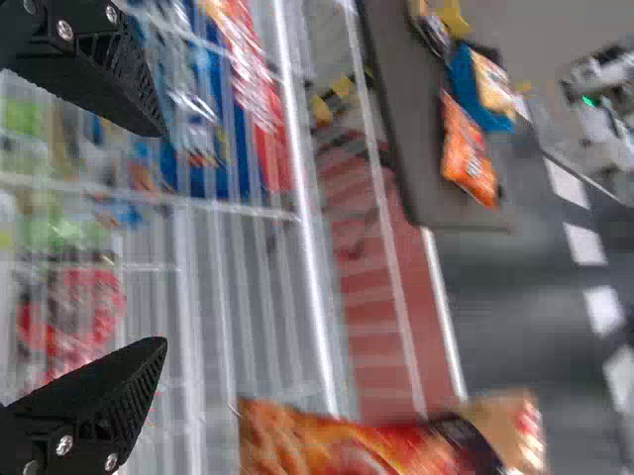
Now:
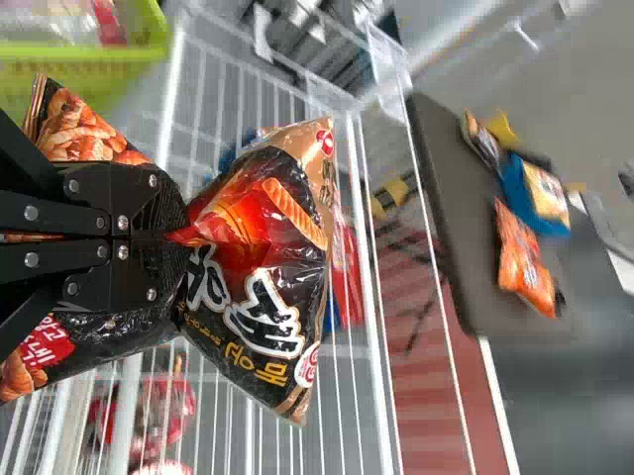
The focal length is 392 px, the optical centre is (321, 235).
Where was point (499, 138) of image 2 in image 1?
[449, 24]
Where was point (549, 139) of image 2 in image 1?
[499, 29]
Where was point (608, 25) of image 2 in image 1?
out of view
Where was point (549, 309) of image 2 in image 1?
[490, 199]
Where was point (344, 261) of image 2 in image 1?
[269, 121]
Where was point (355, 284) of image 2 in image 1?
[282, 150]
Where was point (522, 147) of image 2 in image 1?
[472, 37]
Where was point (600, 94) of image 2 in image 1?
out of view
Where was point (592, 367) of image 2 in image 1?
[525, 264]
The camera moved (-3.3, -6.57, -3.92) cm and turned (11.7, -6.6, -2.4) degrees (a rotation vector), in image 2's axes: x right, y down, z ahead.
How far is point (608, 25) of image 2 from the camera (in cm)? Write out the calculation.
In image 1: out of view, so can't triangulate
Estimated depth ≈ 123.5 cm
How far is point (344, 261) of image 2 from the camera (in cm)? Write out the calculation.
In image 1: (269, 121)
Lens distortion: small
Corrected for the turn = (269, 121) rotated by (-11.7, 6.6, 2.4) degrees = (319, 204)
Parallax in y = 204 − 261 = -57 px
Pixels from centre = 204 − 235 = -31 px
Depth = (focal length × move down − pixels from centre × move ahead) ÷ parallax = (392 × (-6.57) − (-31) × (-3.92)) ÷ (-57) = (-2575.44 − 121.52) ÷ (-57) = -2696.96 ÷ (-57) = 47.3 cm
